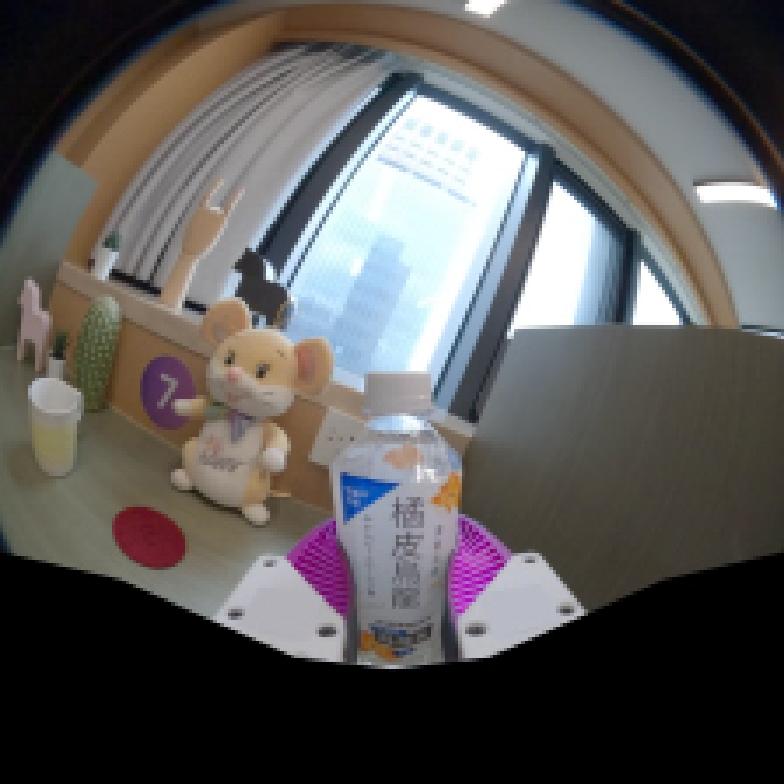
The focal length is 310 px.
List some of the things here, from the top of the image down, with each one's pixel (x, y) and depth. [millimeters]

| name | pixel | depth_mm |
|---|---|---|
| wooden hand model | [204, 229] | 442 |
| black horse figurine | [267, 299] | 456 |
| plush mouse toy | [253, 376] | 326 |
| purple round sticker | [166, 379] | 384 |
| white wall socket | [337, 428] | 444 |

